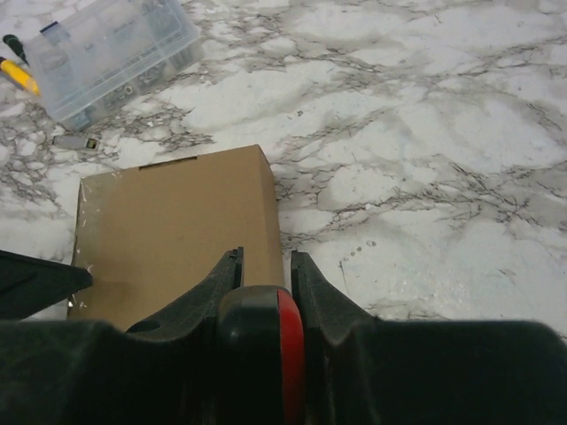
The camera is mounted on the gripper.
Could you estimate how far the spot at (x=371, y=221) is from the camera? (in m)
Depth: 0.345m.
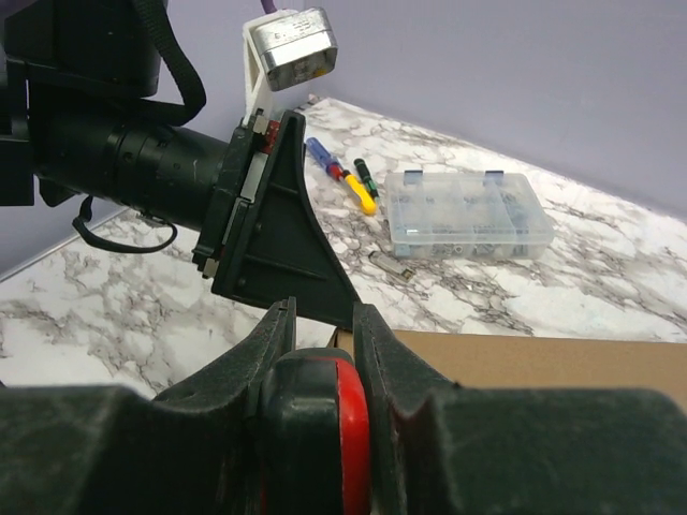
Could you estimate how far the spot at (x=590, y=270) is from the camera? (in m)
Depth: 0.526m.
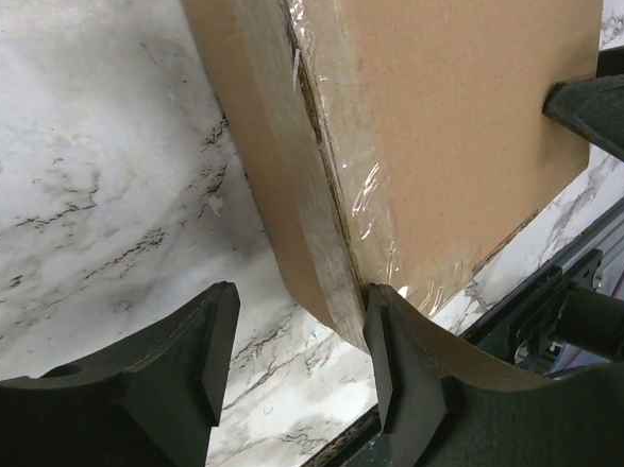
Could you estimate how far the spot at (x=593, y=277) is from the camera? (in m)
Depth: 0.495m.
